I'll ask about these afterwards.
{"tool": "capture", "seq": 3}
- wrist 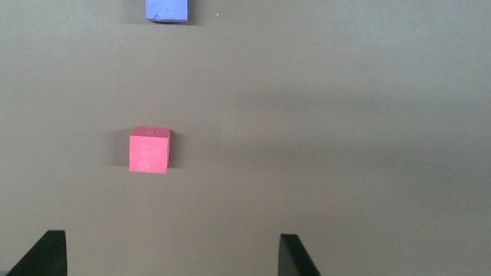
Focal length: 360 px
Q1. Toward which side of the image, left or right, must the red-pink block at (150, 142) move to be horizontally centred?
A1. right

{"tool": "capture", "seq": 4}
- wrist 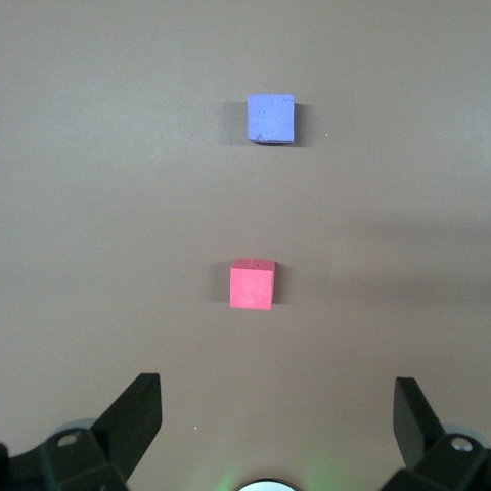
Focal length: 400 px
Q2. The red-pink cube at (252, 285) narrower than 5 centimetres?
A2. no

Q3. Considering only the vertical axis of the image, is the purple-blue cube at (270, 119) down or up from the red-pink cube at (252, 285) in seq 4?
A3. up

